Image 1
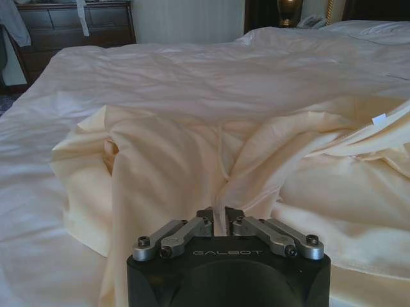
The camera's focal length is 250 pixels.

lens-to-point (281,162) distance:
12.8 in
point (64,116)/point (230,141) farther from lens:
point (64,116)
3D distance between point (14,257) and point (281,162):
11.8 in
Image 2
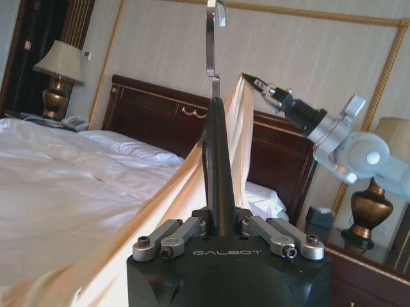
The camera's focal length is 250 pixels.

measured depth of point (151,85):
89.4 in
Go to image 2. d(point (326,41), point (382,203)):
45.3 in
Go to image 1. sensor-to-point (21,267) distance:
8.5 in
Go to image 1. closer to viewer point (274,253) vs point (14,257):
point (274,253)
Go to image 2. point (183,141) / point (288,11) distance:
50.6 in
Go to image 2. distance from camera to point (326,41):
69.9 in
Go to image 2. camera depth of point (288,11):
73.9 in
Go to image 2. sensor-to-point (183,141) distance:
84.4 in
